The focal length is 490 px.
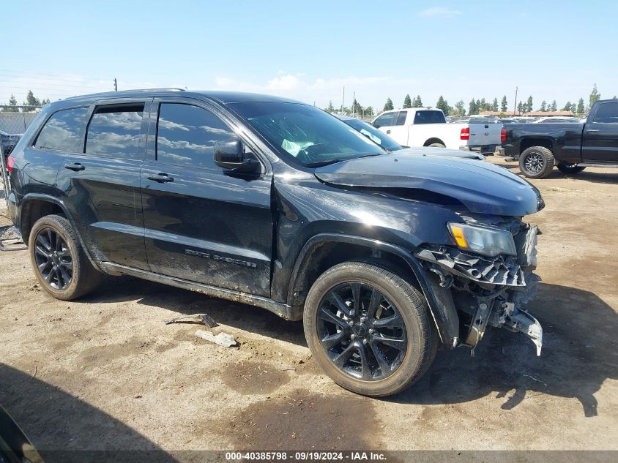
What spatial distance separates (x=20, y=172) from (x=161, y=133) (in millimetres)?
1825

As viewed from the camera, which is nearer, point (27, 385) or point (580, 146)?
point (27, 385)

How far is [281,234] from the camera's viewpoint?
11.0 ft

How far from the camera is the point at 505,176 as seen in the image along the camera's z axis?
354 centimetres

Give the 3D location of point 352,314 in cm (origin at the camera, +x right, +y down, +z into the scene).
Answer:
(28, 54, 317)

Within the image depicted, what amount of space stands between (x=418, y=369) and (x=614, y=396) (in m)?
1.35

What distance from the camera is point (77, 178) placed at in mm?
4330

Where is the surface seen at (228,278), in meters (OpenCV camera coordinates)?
(-0.61, 0.35, 3.69)

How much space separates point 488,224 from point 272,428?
5.75ft

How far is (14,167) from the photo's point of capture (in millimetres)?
4858

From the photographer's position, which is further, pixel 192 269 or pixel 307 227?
pixel 192 269

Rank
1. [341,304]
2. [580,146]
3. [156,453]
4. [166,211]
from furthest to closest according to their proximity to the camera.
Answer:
[580,146] → [166,211] → [341,304] → [156,453]

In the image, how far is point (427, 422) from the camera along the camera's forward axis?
2939mm

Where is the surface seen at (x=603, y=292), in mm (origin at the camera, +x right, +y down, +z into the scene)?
(2965, 611, 4916)

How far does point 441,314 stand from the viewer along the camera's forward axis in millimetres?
2863

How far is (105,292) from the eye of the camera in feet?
16.8

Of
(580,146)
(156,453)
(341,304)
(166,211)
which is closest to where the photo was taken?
(156,453)

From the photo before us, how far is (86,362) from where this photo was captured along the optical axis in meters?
3.68

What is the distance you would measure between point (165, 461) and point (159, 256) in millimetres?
1788

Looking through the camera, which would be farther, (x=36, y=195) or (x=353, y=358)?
(x=36, y=195)

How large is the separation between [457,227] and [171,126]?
2.41 m

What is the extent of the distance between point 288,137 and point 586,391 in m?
2.72

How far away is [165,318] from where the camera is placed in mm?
4435
